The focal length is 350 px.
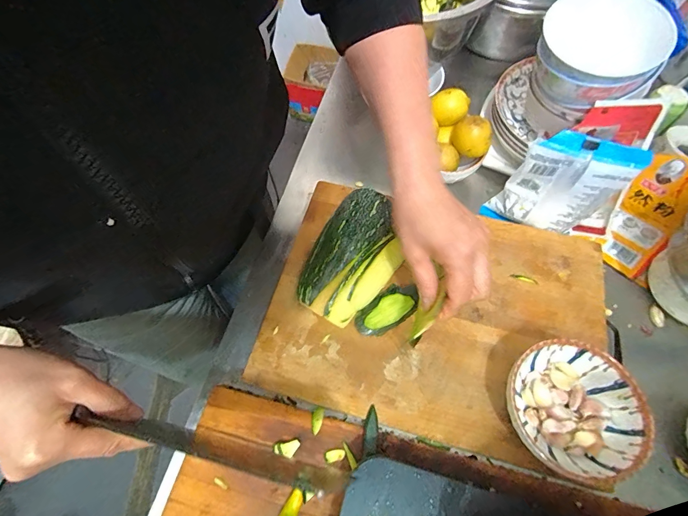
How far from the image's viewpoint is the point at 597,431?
326mm

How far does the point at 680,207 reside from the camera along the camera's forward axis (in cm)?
41.1

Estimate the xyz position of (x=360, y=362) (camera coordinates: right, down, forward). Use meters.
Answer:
(0.017, 0.113, 0.381)

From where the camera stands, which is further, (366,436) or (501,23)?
(501,23)

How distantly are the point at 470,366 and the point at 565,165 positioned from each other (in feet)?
0.79

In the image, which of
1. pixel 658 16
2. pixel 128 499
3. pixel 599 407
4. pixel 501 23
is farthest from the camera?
pixel 128 499

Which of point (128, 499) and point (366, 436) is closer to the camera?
point (366, 436)

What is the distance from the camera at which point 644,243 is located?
17.84 inches

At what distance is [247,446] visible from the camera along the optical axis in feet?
1.15

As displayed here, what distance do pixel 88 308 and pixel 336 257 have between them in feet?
0.88

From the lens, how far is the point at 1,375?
22.5 centimetres

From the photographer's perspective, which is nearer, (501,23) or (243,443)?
(243,443)

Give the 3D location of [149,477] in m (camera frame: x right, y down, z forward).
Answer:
(-0.577, 0.652, 1.047)

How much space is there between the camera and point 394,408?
0.36 m

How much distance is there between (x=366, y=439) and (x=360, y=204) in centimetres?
24.2

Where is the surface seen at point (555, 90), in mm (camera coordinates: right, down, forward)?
(247, -195, 412)

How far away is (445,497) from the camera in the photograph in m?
0.29

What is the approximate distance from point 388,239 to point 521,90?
1.119 feet

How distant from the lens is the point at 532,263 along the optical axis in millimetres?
431

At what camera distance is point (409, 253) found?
0.30 meters

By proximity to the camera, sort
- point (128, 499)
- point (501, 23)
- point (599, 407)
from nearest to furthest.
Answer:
point (599, 407) < point (501, 23) < point (128, 499)

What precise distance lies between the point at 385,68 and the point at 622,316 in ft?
1.34

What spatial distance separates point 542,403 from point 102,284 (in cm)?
46.7
